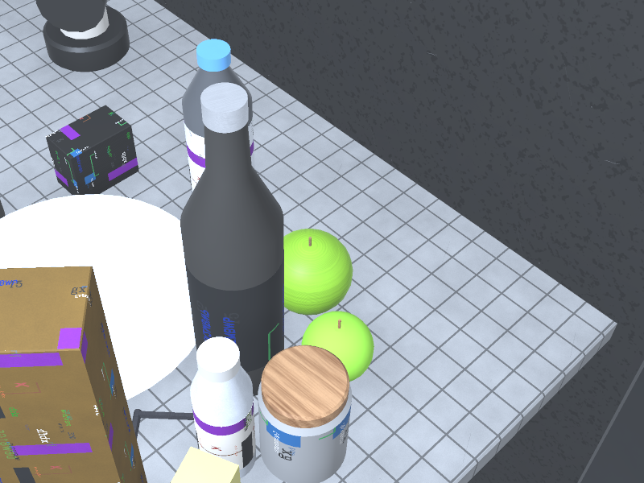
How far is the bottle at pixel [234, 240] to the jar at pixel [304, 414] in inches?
Straight line: 5.3 inches.
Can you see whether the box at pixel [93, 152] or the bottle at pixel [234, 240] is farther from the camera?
I'd go with the box.
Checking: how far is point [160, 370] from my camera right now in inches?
30.2 inches, roughly.
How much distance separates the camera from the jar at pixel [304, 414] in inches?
I'd say 25.2 inches.
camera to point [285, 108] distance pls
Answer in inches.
The camera is 40.3 inches from point [285, 108].
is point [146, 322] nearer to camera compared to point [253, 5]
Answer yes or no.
yes
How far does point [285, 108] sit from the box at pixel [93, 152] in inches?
About 9.5 inches apart.
